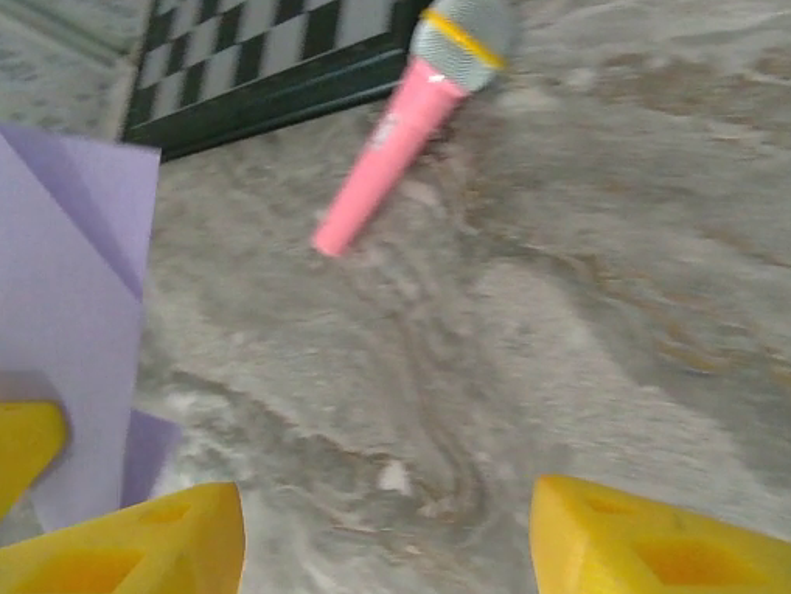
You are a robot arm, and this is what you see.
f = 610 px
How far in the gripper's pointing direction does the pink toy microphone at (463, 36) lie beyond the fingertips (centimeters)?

27.1cm

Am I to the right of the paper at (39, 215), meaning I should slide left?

yes

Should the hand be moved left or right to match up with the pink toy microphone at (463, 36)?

right

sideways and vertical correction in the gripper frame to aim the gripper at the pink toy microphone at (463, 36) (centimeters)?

4.3cm right / 5.2cm up

